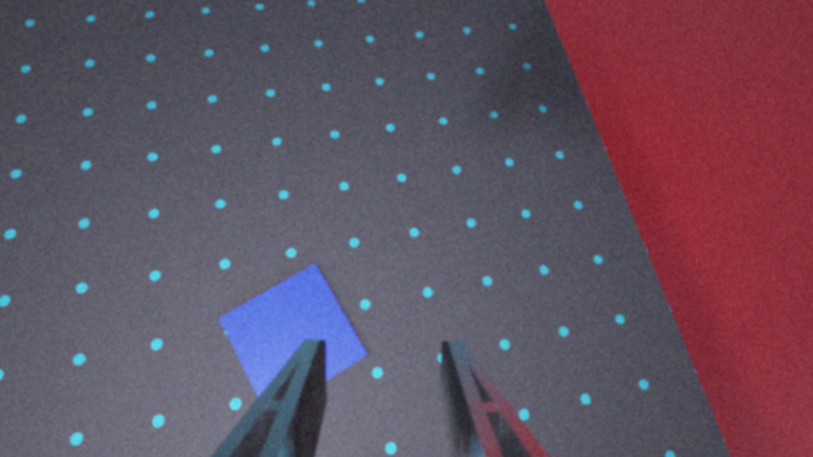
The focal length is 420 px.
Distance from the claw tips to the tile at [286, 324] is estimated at 26.3 cm.
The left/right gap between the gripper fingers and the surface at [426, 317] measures 3.4 cm to the right.
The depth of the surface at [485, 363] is 35.2 cm.
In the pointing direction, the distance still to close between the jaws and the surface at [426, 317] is 24.3 cm.
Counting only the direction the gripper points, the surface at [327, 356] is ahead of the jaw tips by 21.8 cm.
